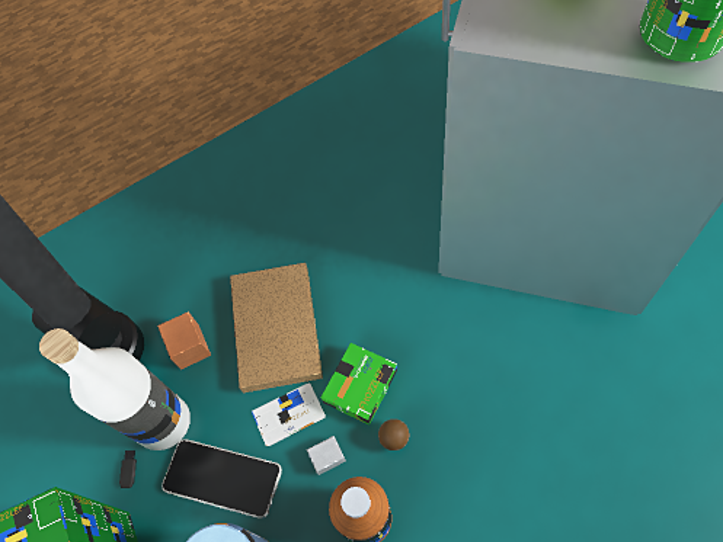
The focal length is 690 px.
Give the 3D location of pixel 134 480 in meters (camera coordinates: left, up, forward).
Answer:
(0.291, -0.270, 0.905)

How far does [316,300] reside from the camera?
100.1 centimetres

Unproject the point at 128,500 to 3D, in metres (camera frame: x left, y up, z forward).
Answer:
(0.296, -0.293, 0.897)

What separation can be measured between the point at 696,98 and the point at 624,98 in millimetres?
57

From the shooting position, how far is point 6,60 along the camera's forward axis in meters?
2.12

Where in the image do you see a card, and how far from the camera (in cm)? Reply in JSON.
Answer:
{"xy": [288, 414], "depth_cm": 92.8}

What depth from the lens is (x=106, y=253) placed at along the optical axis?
3.489ft

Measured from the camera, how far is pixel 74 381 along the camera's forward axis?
72.7 cm

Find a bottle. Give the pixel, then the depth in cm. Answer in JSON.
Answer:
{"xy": [361, 512], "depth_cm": 72.6}

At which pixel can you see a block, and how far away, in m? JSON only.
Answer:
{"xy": [184, 340], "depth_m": 0.935}

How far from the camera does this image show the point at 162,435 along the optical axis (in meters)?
0.88

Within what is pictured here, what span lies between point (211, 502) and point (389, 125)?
630 millimetres

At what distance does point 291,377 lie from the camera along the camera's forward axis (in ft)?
3.04

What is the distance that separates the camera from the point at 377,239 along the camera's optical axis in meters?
1.04

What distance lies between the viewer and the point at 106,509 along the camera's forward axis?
2.693ft
